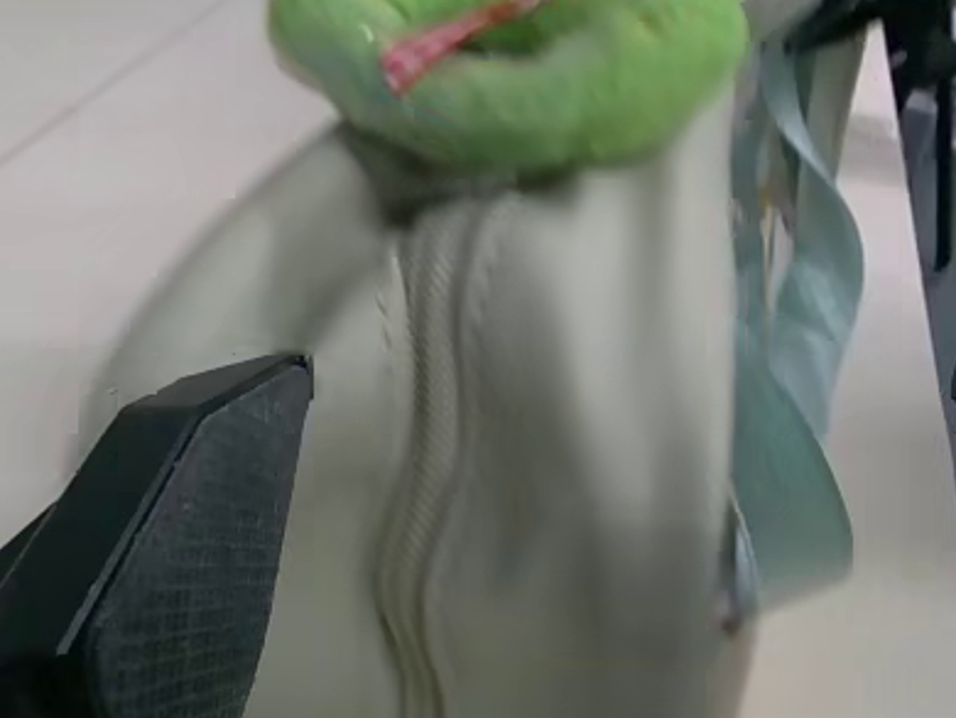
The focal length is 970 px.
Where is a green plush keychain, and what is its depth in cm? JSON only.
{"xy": [530, 52], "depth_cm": 13.6}
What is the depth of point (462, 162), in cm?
13.1
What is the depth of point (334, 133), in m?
0.146
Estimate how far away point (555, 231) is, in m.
0.124
